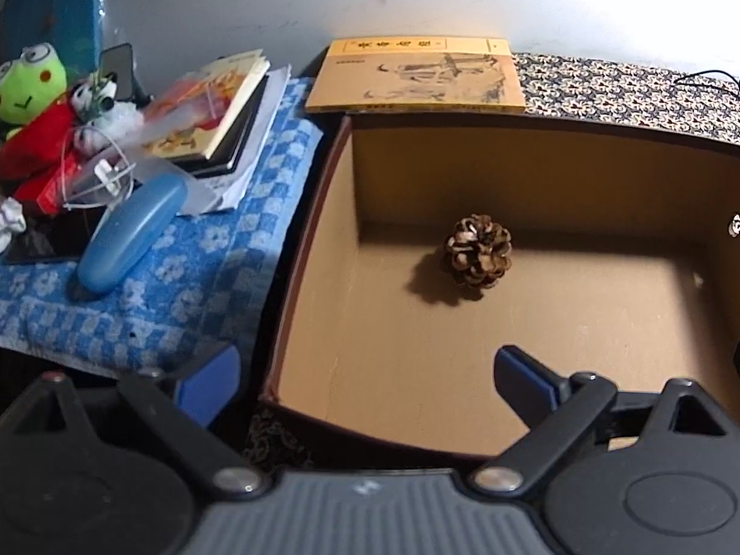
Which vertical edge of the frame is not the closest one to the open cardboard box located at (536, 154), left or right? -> left
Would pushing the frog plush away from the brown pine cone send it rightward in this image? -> no
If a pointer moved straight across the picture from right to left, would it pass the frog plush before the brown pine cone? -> no
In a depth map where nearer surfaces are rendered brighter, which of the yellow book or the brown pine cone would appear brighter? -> the brown pine cone
